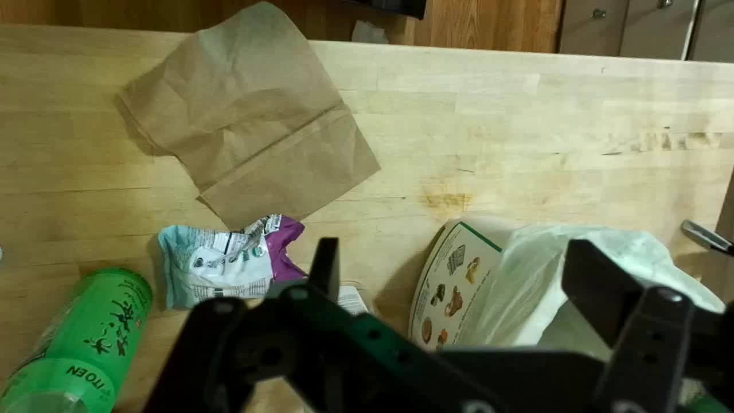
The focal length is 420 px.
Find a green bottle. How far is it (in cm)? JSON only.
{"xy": [86, 346], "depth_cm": 29.2}
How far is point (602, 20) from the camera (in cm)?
131.1
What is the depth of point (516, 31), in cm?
145.6
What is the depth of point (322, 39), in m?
1.265
